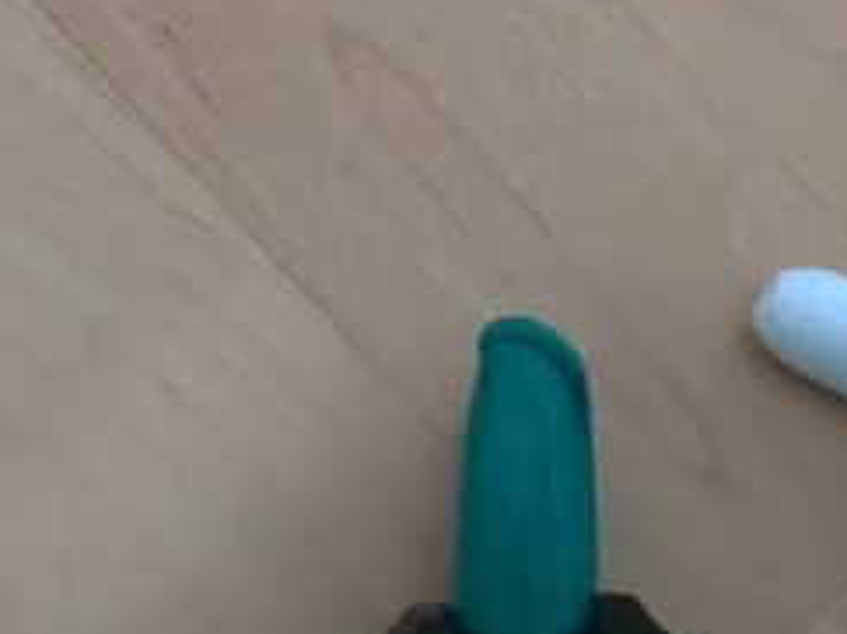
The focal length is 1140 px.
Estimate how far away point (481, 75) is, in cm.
10.3
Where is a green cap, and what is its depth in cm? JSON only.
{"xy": [519, 502], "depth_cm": 9.3}
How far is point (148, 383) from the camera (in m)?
0.10
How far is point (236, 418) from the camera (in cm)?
10.0
